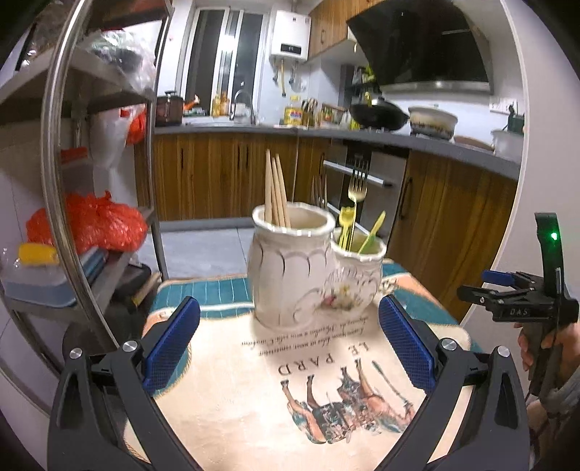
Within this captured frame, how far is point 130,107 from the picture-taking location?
60.9 cm

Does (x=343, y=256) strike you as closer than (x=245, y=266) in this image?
Yes

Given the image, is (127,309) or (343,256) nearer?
(343,256)

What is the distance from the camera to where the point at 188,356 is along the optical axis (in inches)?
7.68

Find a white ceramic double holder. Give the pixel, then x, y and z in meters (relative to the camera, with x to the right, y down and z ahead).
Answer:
(290, 275), at (0.003, 0.035, 0.204)

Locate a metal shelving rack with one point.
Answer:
(52, 181)

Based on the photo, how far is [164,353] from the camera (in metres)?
0.070

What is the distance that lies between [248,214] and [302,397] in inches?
62.59

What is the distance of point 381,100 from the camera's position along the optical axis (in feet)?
3.257

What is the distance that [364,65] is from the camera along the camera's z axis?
1358mm

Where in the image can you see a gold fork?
(357, 188)

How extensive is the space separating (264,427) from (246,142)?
1.568 meters

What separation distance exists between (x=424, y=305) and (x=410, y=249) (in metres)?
0.423

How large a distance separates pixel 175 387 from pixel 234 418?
0.212ft

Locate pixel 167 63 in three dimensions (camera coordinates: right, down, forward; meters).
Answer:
(-1.025, -1.489, 1.254)

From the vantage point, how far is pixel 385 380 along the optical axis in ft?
0.610

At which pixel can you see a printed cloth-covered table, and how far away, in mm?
(254, 399), 165 mm

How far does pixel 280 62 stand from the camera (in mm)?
1634

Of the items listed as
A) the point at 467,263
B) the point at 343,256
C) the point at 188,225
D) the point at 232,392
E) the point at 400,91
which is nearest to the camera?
the point at 232,392

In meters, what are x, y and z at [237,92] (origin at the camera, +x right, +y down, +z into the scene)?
(-0.461, -1.347, 1.717)

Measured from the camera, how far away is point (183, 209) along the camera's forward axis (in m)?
1.511
